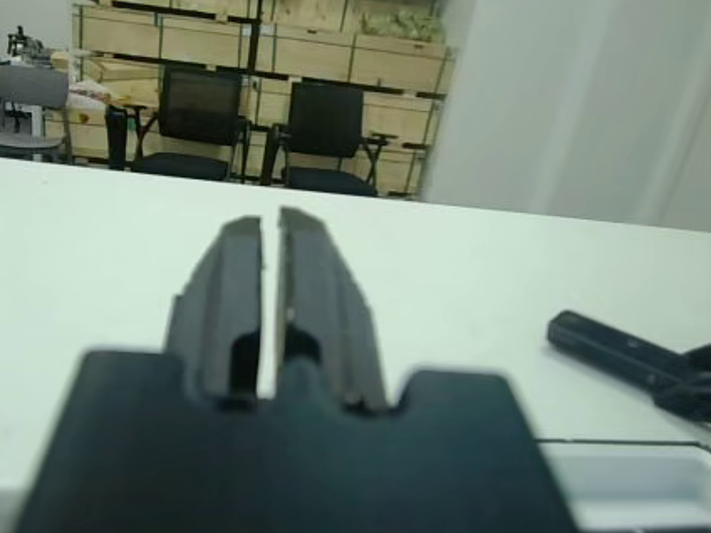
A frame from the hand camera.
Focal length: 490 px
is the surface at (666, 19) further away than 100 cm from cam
Yes.
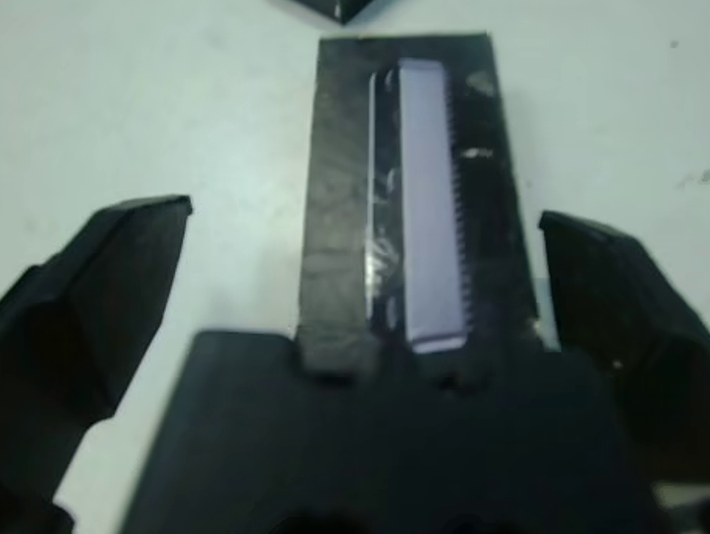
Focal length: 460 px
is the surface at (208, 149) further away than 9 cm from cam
Yes.
